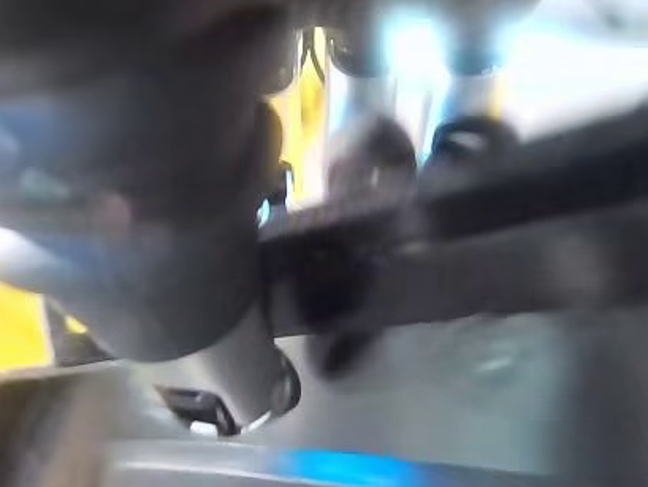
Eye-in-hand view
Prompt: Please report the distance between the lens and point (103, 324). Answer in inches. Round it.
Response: 3in

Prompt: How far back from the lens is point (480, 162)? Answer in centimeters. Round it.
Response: 10cm

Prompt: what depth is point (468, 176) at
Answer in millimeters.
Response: 102mm

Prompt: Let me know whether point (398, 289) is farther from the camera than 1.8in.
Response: yes

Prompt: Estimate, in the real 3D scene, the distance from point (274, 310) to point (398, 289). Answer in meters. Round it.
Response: 0.03m

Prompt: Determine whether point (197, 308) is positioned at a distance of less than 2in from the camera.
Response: no

